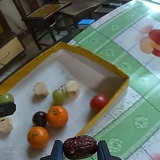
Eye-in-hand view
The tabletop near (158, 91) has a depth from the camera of 0.244 metres.
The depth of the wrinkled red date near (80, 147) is 0.107 metres.
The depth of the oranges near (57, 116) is 0.220 metres.
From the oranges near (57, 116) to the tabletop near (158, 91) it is 0.189 metres.
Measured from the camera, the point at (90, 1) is 1.366 metres away.
